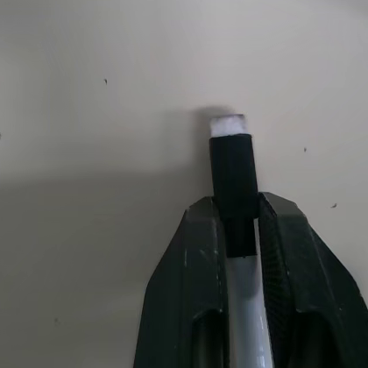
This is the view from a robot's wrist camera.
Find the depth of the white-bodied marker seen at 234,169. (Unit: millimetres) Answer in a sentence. The white-bodied marker seen at 234,169 lies at roughly 97 millimetres from the camera.
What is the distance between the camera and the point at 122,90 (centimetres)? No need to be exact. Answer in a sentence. The distance between the lens and the point at 122,90 is 11 centimetres.
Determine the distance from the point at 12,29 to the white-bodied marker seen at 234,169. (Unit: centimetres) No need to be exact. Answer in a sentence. The actual distance between the point at 12,29 and the white-bodied marker seen at 234,169 is close to 8 centimetres.
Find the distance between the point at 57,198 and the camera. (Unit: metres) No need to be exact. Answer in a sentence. Measured from the camera, the point at 57,198 is 0.10 metres away.
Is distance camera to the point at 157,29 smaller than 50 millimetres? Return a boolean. false
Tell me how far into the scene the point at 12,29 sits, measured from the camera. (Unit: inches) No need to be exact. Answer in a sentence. The camera sees the point at 12,29 at a depth of 4 inches.
